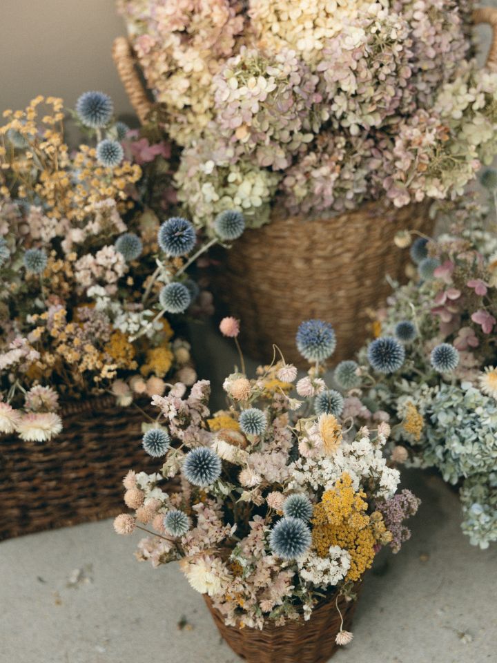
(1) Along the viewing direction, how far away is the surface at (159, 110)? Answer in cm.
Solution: 136.8 centimetres.
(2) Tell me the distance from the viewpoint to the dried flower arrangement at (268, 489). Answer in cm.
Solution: 108.1 centimetres.
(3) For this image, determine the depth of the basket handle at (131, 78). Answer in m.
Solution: 1.386 metres.
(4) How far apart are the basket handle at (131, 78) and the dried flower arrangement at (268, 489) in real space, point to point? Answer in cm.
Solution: 60.6 centimetres.
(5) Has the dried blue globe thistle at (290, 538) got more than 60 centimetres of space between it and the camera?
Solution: Yes.
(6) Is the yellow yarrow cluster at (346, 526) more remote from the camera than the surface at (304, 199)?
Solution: No.
